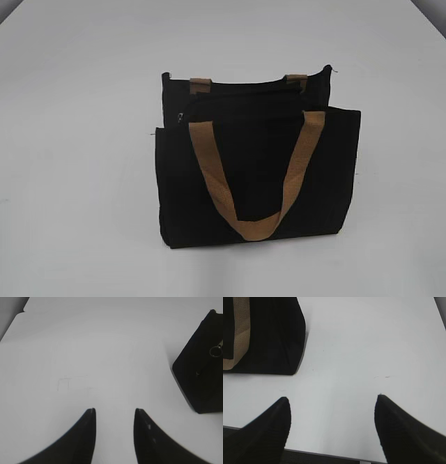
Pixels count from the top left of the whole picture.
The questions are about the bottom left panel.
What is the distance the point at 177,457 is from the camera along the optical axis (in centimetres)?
6.6

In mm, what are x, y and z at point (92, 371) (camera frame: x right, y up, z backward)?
(-46, 10, -395)

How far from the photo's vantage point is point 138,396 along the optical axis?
35.2cm

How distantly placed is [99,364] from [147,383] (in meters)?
0.124

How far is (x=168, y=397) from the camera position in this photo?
1.149 ft

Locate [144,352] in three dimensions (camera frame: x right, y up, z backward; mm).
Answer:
(82, 61, -442)

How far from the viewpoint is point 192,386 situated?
0.331 metres

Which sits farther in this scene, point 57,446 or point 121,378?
point 121,378

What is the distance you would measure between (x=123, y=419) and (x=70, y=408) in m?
0.105

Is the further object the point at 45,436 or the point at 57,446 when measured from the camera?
the point at 45,436

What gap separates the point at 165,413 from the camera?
32.8cm

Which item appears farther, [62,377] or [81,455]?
[62,377]

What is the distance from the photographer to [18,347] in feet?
1.464

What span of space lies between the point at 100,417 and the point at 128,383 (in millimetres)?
99

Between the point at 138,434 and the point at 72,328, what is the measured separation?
0.462 metres

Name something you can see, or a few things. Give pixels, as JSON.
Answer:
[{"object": "bag", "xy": [200, 377]}]

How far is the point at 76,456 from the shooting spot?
0.217 feet

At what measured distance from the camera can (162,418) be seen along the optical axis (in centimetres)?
32.1
